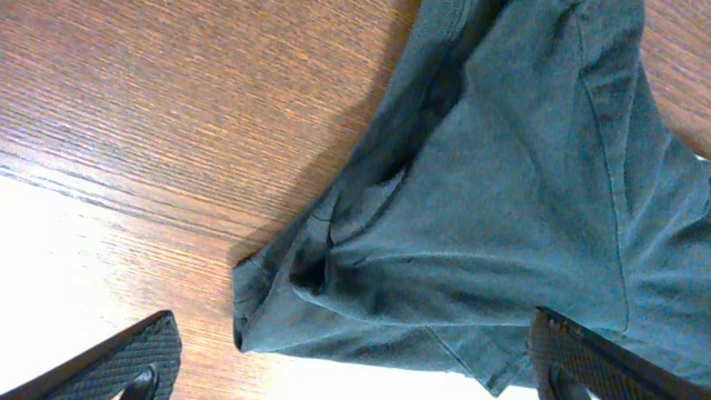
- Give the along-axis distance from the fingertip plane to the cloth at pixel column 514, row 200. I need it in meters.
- Around 0.103 m.
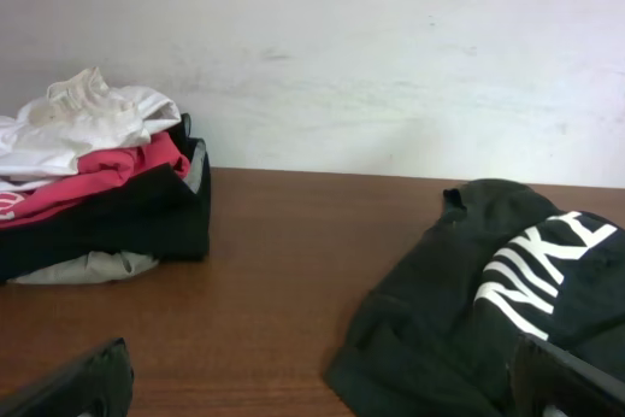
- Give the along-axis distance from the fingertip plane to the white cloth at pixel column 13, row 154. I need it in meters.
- Around 0.305 m.
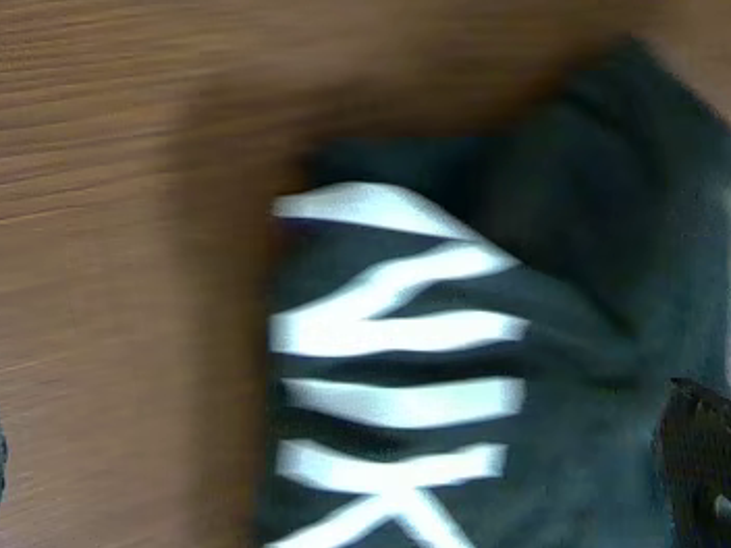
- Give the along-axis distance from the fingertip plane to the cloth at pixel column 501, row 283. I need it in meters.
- Around 0.127 m.
